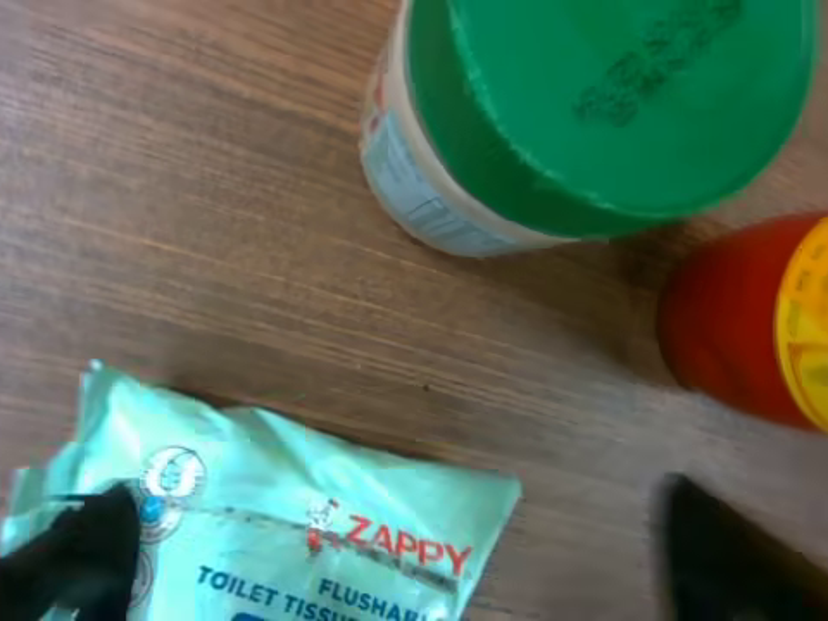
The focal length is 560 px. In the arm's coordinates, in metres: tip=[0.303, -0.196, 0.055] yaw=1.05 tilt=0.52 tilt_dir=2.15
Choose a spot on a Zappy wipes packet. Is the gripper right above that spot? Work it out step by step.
Zappy wipes packet: pixel (314, 528)
Spot straight below the gripper: (362, 443)
Error right in the picture: about -0.012 m
Error up in the picture: about -0.019 m
Picture right, in the arm's axes = (cos(yaw), sin(yaw)) = (cos(1.05), sin(1.05)) = (0.498, 0.867)
Picture up, in the arm's axes = (-sin(yaw), cos(yaw)) = (-0.867, 0.498)
Move = error right * picture right + error up * picture up = -0.012 * (0.498, 0.867) + (-0.019) * (-0.867, 0.498) = (0.010, -0.020) m
Target = tip + move = (0.303, -0.196) + (0.010, -0.020) = (0.313, -0.216) m
Distance to move = sqrt(0.010^2 + (-0.020)^2) = 0.022 m
Lined up (within 0.02 m)? 0.022 >= 0.02, so no
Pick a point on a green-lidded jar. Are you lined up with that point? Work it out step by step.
Green-lidded jar: pixel (575, 118)
Spot straight below the gripper: (362, 443)
Error right in the picture: about 0.022 m
Error up in the picture: about 0.064 m
Picture right, in the arm's axes = (cos(yaw), sin(yaw)) = (cos(1.05), sin(1.05)) = (0.498, 0.867)
Picture up, in the arm's axes = (-sin(yaw), cos(yaw)) = (-0.867, 0.498)
Move = error right * picture right + error up * picture up = 0.022 * (0.498, 0.867) + 0.064 * (-0.867, 0.498) = (-0.045, 0.051) m
Target = tip + move = (0.303, -0.196) + (-0.045, 0.051) = (0.258, -0.145) m
Distance to move = sqrt((-0.045)^2 + 0.051^2) = 0.068 m
Lined up (within 0.02 m)? 0.068 >= 0.02, so no
